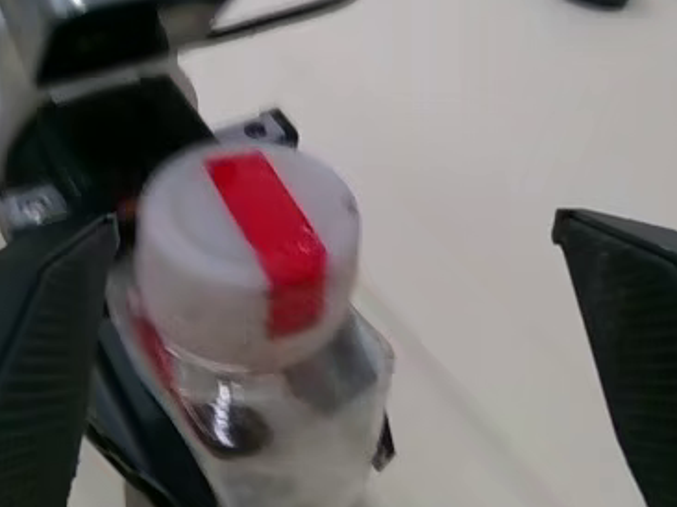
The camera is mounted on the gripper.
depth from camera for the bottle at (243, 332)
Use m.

The depth of the bottle at (243, 332) is 0.122 m.

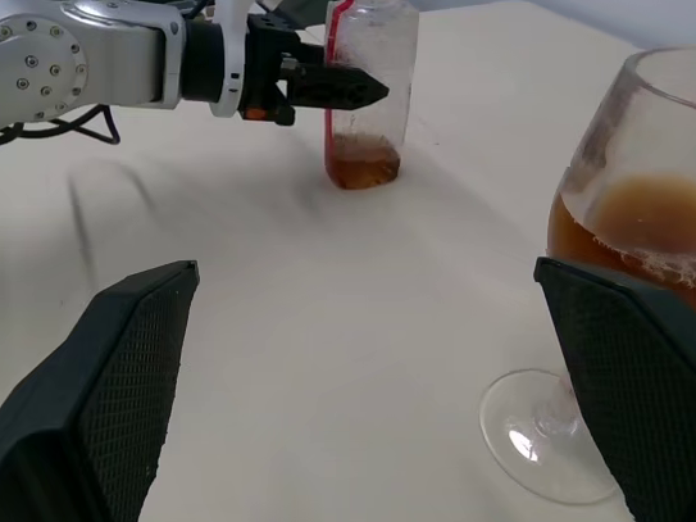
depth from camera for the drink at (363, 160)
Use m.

The depth of the drink at (363, 160) is 0.380 m.

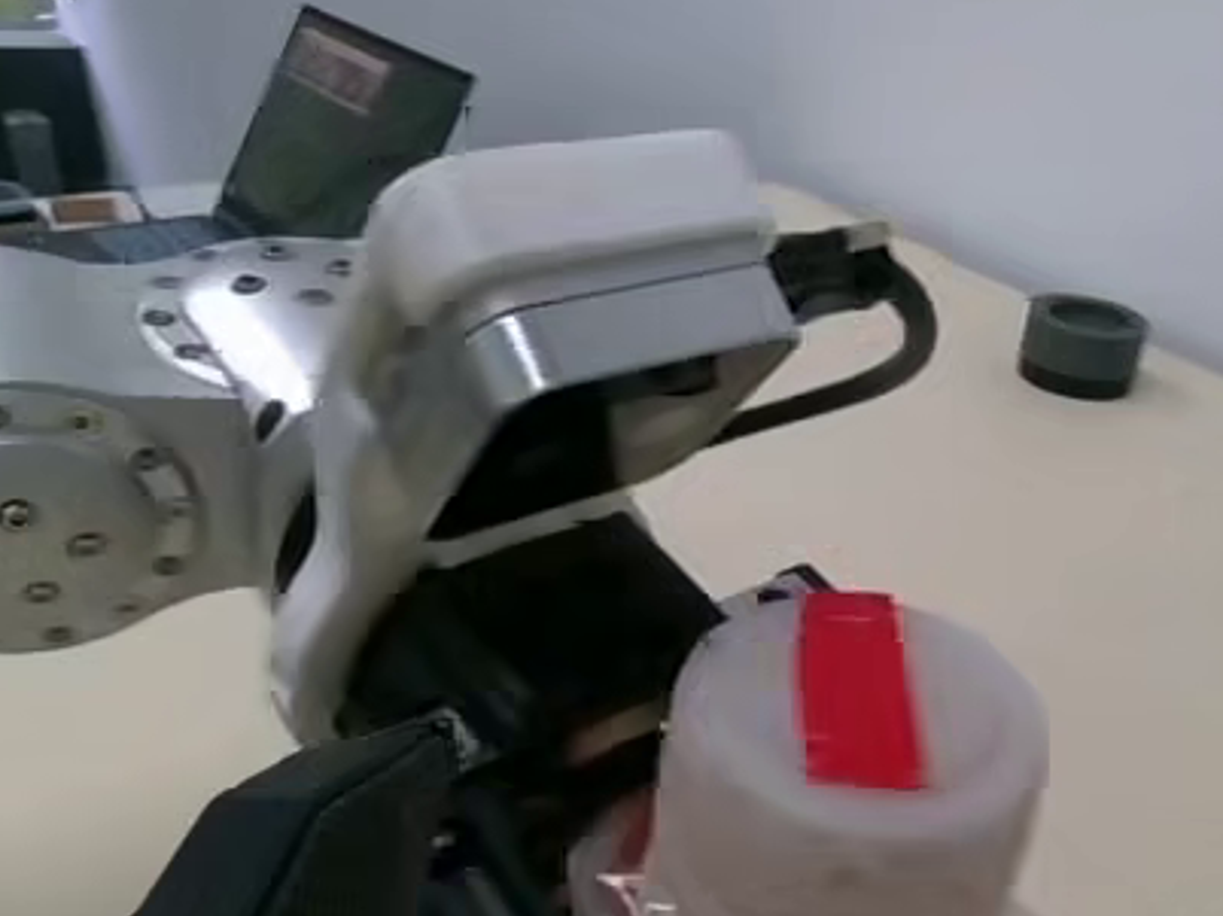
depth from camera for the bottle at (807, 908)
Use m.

The depth of the bottle at (807, 908) is 0.118 m.

